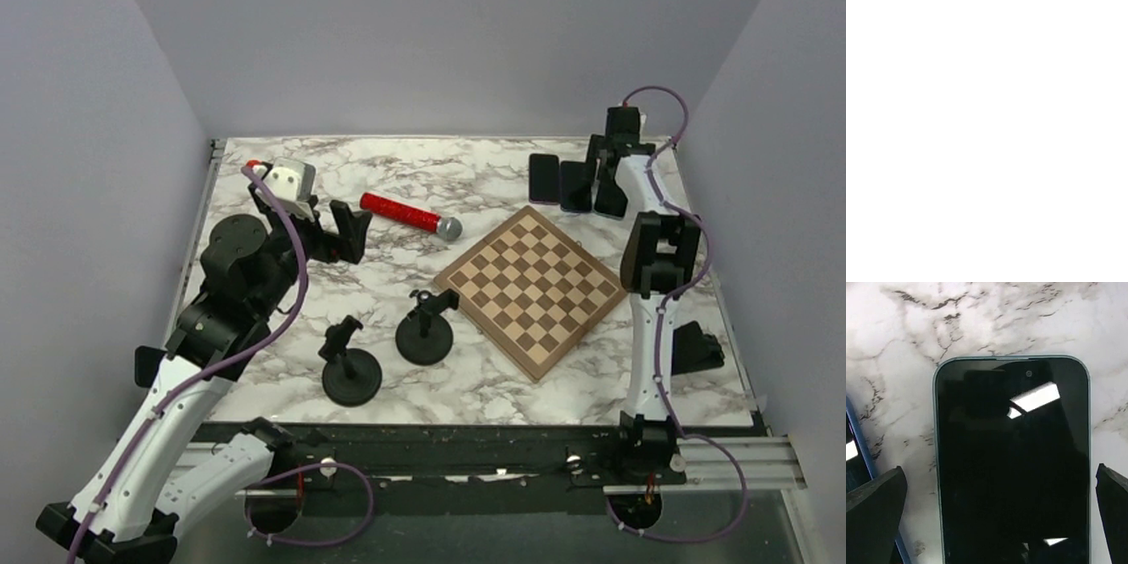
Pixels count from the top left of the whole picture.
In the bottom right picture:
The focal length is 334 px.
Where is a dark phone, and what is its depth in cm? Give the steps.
Position in the image: (1011, 481)
Opposite edges: (939, 498), (1089, 491)
Size in pixels = √((1089 - 939)² + (498 - 491)²) = 150 px
Real size ≈ 7.3 cm
Distance = focal length · real size / size in pixels = 334 · 7.3 / 150 = 16.3 cm
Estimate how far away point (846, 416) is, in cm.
14.1
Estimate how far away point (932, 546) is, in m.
0.158
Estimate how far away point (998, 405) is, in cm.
15.1
